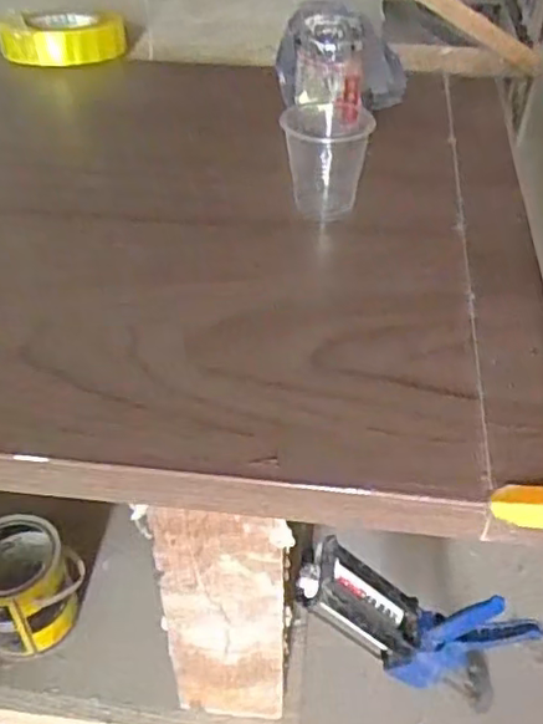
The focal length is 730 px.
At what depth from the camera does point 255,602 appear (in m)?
0.661

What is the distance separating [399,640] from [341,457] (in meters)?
0.651

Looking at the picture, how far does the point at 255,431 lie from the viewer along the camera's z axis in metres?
0.375

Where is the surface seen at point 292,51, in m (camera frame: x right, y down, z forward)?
(0.017, -0.253, 0.595)

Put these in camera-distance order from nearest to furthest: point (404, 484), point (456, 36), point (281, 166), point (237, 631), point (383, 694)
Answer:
point (404, 484)
point (281, 166)
point (237, 631)
point (383, 694)
point (456, 36)

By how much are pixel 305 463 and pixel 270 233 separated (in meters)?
0.208

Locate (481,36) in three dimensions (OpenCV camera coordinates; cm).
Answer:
(71.1, -110.0, 245.0)

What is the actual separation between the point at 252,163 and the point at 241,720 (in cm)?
59.1

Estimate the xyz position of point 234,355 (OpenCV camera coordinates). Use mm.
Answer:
(-21, -4, 417)

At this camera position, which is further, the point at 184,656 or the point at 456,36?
the point at 456,36

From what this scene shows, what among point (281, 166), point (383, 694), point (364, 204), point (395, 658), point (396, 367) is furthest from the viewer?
point (383, 694)

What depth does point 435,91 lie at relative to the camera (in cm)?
67.9

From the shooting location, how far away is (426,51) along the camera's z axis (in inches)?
90.77

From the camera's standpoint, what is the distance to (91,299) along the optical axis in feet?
1.479

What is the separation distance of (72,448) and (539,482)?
228 mm

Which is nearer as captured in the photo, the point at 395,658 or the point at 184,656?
the point at 184,656

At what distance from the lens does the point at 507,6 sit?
95.55 inches

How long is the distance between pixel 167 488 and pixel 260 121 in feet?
1.318

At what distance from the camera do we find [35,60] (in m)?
0.716

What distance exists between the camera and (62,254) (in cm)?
48.3

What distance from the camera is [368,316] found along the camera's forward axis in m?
0.443

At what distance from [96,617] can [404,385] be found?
2.883ft

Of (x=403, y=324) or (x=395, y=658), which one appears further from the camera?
(x=395, y=658)
